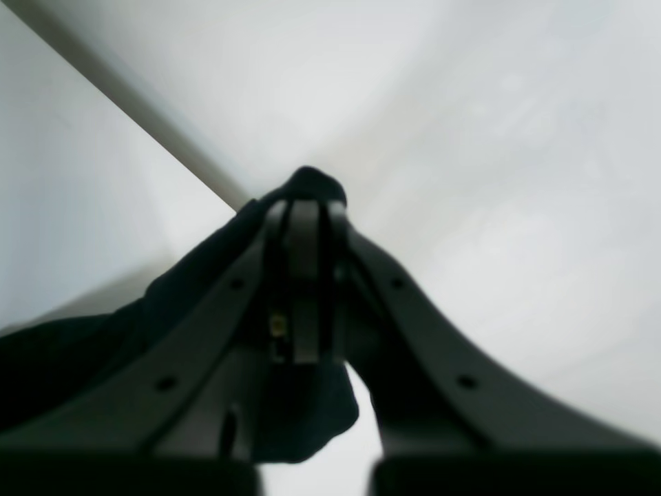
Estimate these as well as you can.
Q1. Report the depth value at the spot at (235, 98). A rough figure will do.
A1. 57 centimeters, roughly.

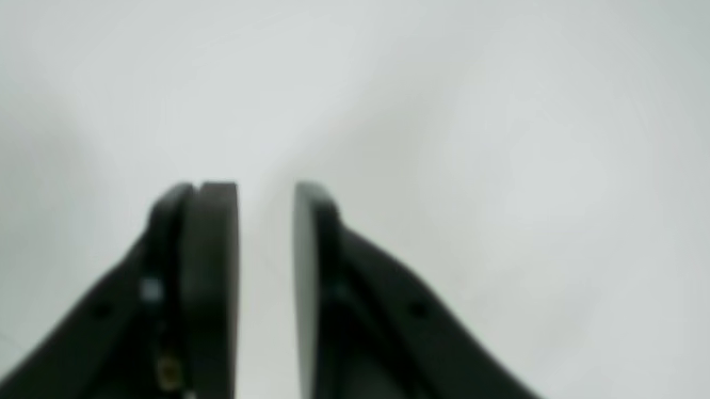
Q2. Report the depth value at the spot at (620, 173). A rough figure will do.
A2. 33 centimeters, roughly.

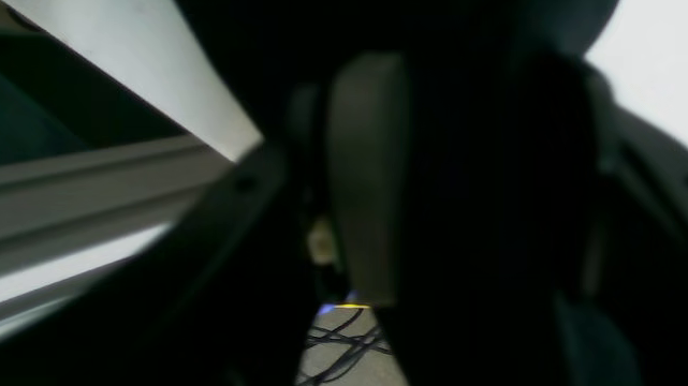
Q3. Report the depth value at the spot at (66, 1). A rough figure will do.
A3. 24 centimeters, roughly.

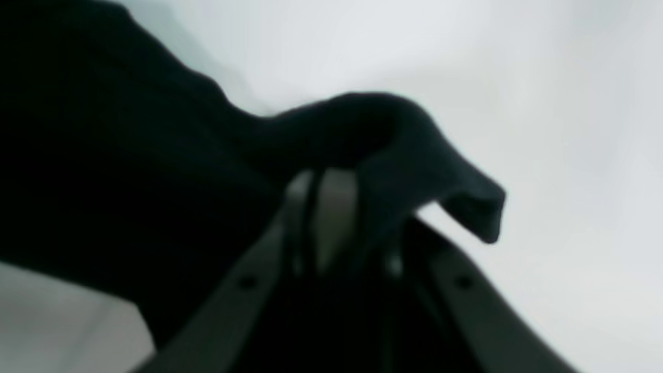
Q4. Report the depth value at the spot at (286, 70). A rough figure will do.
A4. 24 centimeters, roughly.

